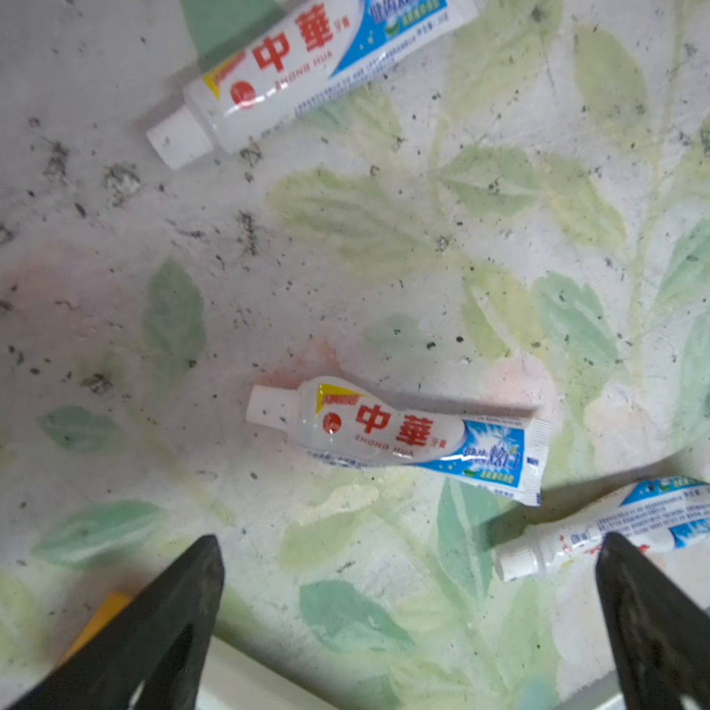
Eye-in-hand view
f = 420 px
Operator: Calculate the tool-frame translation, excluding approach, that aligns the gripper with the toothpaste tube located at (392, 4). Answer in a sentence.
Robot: The alignment correction needed for the toothpaste tube located at (392, 4) in the gripper frame is 0.7 cm left and 11.0 cm up.
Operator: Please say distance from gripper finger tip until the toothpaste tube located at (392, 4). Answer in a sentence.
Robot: The toothpaste tube located at (392, 4) is 14.2 cm away.
